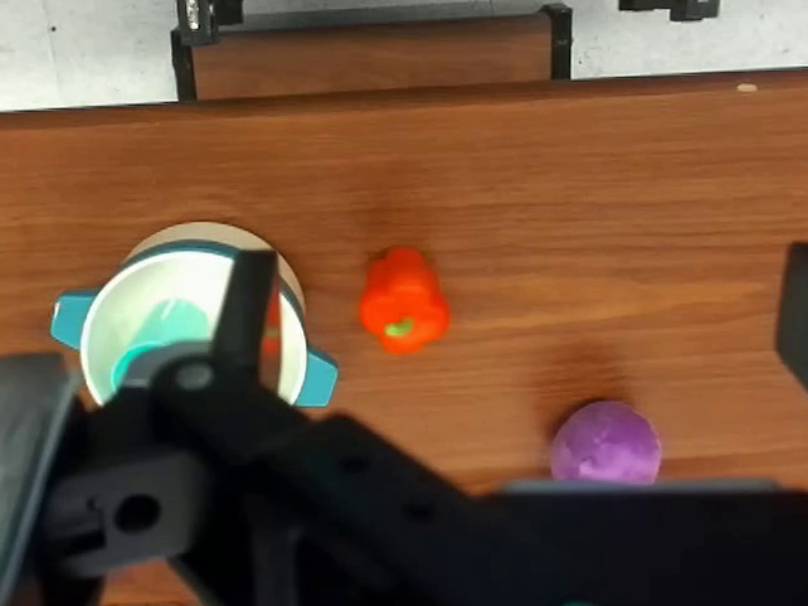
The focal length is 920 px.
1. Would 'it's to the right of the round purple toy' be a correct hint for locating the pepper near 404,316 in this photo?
No.
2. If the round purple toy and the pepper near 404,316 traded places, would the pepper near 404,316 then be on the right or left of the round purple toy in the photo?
Right.
